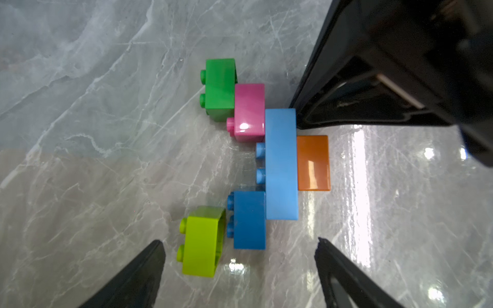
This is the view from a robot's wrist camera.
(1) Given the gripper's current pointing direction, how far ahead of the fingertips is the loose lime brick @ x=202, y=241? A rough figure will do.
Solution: 1 centimeter
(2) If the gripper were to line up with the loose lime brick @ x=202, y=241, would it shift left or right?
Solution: left
